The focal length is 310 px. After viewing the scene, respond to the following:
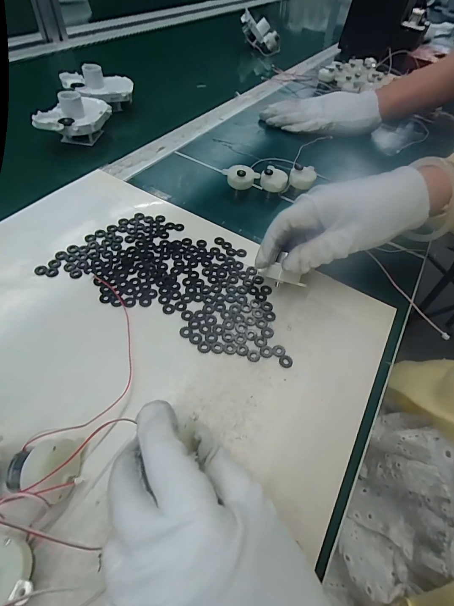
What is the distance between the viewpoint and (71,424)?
0.670 ft

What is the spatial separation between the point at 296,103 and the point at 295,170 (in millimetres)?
203

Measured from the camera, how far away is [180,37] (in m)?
0.79

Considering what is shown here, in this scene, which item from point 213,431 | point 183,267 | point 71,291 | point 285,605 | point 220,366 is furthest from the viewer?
point 183,267

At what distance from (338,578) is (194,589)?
0.24 m

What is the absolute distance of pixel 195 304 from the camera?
0.903 ft

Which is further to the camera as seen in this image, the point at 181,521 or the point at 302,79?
the point at 302,79

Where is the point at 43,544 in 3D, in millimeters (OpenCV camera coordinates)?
(-101, 133, 170)

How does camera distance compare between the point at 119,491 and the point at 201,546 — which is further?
the point at 119,491

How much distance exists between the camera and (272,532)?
0.489 ft

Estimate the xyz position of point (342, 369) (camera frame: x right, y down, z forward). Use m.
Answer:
(0.093, 0.054, 0.247)

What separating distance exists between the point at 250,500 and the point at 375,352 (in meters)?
0.16

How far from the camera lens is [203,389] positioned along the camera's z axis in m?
0.23

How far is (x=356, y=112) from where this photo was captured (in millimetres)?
482

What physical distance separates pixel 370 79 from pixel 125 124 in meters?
0.49

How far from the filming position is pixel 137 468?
6.49 inches

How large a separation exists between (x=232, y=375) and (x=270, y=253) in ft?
0.36

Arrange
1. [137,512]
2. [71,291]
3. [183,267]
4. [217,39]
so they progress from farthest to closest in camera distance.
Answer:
[217,39] → [183,267] → [71,291] → [137,512]

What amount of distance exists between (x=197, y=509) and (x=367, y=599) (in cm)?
20.9

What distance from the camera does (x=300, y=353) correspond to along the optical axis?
0.828 ft

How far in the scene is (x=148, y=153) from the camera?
0.42m

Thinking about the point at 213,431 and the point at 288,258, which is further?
the point at 288,258

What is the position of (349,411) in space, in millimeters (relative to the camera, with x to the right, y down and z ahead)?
(89, 79, 224)
